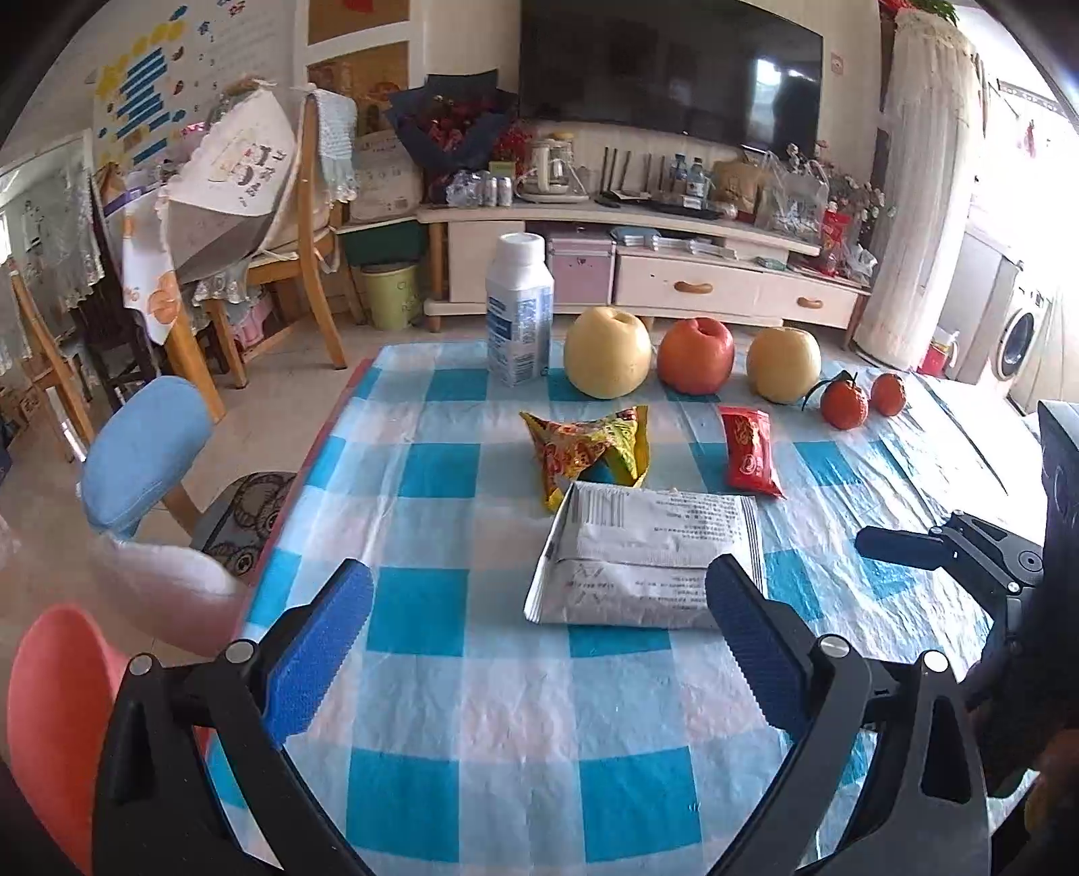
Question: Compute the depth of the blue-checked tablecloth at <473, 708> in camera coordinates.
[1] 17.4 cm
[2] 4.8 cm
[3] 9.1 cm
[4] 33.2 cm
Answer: 1

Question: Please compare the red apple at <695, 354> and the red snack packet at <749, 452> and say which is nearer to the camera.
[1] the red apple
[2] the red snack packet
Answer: 2

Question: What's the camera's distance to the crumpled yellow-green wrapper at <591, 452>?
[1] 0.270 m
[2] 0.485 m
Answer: 1

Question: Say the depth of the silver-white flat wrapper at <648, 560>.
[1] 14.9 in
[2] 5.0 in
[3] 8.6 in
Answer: 3

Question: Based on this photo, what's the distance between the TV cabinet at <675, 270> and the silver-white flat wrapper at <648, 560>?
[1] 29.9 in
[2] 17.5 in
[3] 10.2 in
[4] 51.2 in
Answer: 4

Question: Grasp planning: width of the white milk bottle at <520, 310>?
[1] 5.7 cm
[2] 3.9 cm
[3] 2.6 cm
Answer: 1

